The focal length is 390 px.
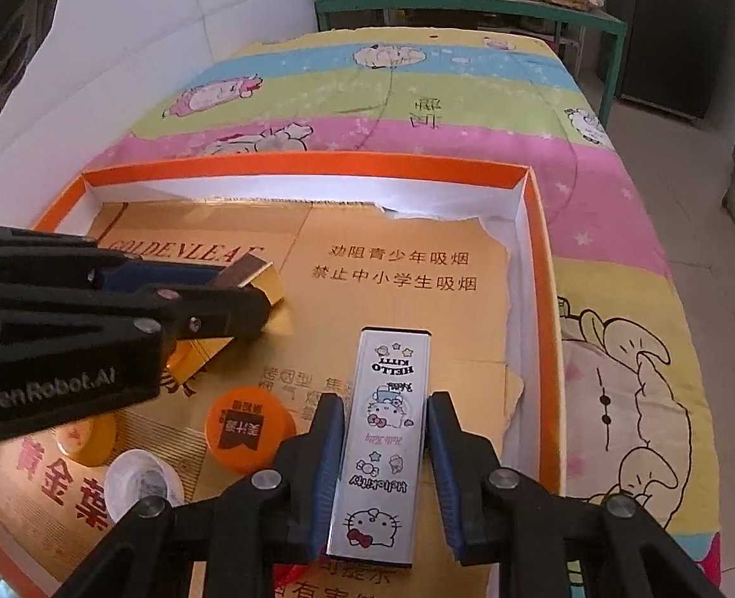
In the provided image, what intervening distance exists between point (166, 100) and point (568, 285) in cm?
48.5

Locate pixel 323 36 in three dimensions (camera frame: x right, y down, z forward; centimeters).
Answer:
(-7.2, -40.1, 50.2)

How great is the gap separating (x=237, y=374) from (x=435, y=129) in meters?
0.214

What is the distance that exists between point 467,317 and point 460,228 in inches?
2.10

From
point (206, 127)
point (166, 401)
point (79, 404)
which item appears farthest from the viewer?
point (206, 127)

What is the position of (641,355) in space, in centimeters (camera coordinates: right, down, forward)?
(11.5, 2.3, 13.4)

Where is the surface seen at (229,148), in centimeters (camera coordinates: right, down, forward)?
(-10.4, -11.2, 26.6)

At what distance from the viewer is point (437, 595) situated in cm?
9.1

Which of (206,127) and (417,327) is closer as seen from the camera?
(417,327)

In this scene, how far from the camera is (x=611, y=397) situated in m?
0.125

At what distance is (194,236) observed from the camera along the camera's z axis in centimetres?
20.1

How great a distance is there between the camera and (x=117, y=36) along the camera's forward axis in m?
0.312

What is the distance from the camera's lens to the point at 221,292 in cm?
12.8

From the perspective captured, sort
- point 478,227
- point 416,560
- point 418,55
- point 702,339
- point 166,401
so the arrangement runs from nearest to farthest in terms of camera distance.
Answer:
point 416,560 < point 166,401 < point 478,227 < point 418,55 < point 702,339

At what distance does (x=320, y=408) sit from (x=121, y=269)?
88 mm

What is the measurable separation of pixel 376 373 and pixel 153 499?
79 mm

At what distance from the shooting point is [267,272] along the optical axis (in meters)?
0.150

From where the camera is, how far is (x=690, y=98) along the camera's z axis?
4.241 feet

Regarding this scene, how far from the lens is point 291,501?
7.3 cm

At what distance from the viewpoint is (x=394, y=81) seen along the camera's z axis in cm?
33.0

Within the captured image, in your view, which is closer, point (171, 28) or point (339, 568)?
point (339, 568)

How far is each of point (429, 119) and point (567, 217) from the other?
0.451 ft

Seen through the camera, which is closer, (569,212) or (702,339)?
(569,212)
